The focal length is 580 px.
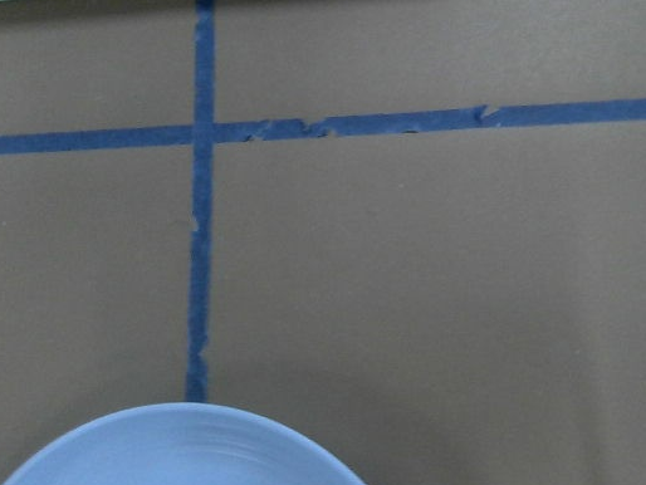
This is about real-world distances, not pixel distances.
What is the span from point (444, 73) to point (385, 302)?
0.114 metres

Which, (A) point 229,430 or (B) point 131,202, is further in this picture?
(B) point 131,202

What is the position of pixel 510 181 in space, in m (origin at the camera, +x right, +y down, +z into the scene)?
(0.087, -0.028, 0.266)

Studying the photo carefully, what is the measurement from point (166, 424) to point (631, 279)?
0.720ft

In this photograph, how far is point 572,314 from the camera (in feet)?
0.837

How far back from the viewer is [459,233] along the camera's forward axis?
264 millimetres

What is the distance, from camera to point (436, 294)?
26.0 centimetres

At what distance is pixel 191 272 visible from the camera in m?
0.284

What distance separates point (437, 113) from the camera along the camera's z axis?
0.277 m

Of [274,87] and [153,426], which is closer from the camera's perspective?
[153,426]

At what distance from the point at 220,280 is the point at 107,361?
0.065 metres

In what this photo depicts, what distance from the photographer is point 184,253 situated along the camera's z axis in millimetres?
285

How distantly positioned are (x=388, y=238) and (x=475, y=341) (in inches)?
2.40

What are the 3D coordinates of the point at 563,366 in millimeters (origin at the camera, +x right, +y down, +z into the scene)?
(107, 55, 253)

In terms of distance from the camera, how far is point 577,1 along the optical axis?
277 mm

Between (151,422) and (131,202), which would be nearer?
(151,422)

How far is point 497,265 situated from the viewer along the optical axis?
0.260 meters

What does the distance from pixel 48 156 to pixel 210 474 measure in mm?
179

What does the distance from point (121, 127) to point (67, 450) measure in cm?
15.8

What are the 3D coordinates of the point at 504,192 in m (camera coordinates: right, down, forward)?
(0.084, -0.023, 0.266)

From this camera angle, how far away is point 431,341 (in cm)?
25.7
